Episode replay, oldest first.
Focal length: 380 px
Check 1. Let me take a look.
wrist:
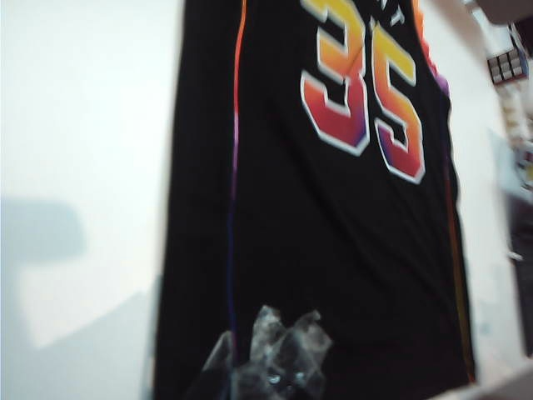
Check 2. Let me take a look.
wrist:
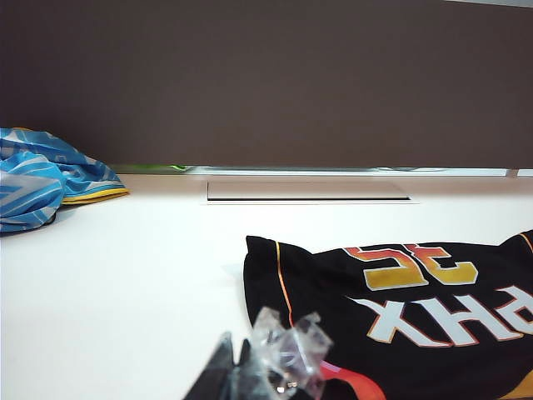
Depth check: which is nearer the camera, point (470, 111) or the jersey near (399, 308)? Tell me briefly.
The jersey near (399, 308) sits closer.
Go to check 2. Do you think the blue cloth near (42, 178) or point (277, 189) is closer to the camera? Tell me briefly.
The nearer one is the blue cloth near (42, 178).
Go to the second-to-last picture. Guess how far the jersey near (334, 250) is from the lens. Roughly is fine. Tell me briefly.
294 mm, roughly.
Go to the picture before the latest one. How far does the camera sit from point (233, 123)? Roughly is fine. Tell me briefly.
Maybe 236 mm.
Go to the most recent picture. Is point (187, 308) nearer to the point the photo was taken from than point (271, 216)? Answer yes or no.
yes
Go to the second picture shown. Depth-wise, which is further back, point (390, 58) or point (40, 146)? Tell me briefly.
Probably point (390, 58).
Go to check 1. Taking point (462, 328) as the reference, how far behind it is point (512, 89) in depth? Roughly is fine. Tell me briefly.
Estimated 368 mm.
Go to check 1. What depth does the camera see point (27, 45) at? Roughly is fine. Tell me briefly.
About 168 mm from the camera.
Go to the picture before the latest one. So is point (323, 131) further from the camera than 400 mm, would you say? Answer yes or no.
no
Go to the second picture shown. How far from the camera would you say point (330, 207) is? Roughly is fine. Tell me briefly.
About 648 mm from the camera.
